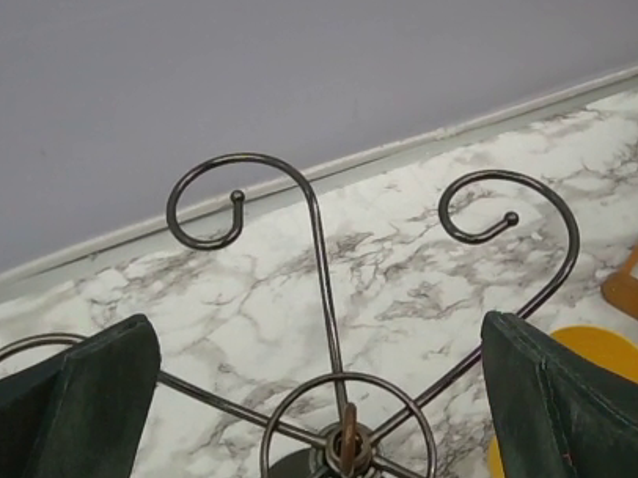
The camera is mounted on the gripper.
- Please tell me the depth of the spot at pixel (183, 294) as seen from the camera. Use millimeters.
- approx. 613 mm
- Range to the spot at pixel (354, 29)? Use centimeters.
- approx. 58.9 cm
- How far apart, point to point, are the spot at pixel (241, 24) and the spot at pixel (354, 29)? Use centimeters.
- approx. 11.3 cm
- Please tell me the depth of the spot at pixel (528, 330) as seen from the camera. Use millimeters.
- approx. 125 mm
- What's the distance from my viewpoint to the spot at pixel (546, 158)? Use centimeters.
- approx. 69.3 cm
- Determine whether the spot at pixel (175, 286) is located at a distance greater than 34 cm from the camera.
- yes
